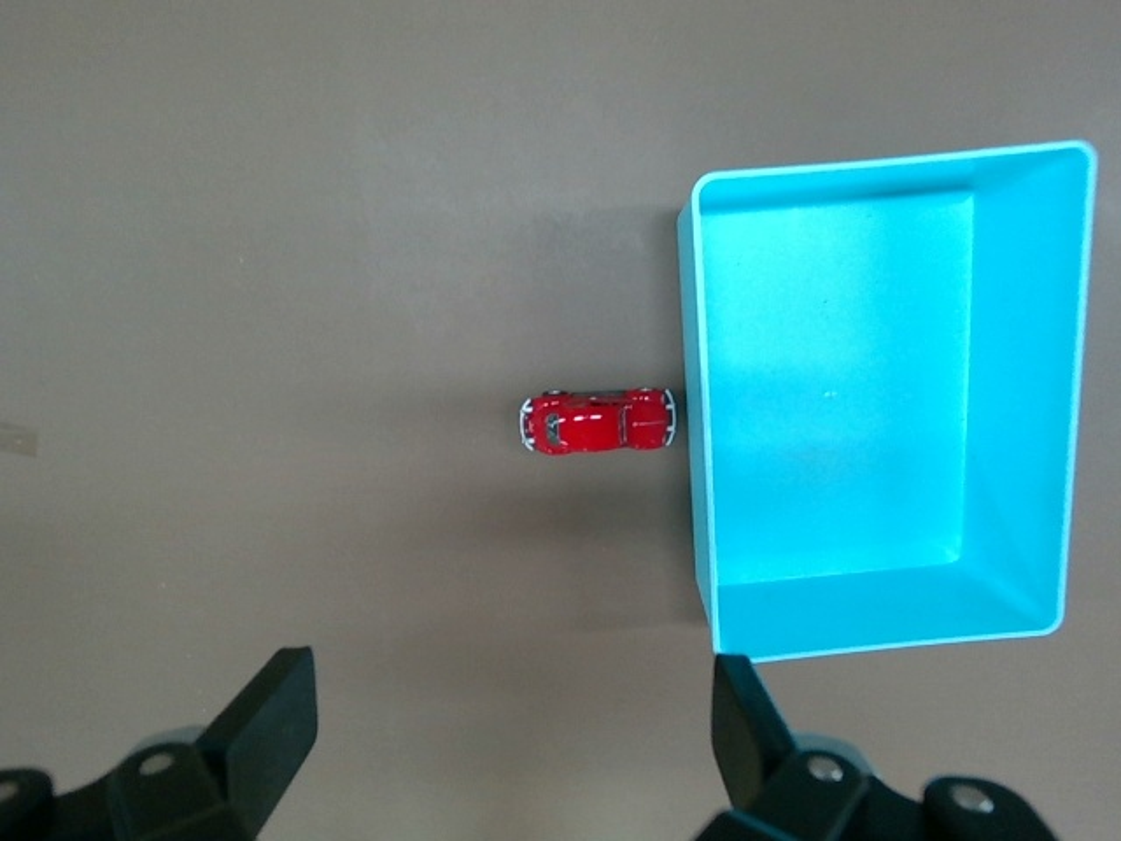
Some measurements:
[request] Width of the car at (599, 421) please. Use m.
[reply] Around 0.042 metres.
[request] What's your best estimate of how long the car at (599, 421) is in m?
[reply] Around 0.115 metres.
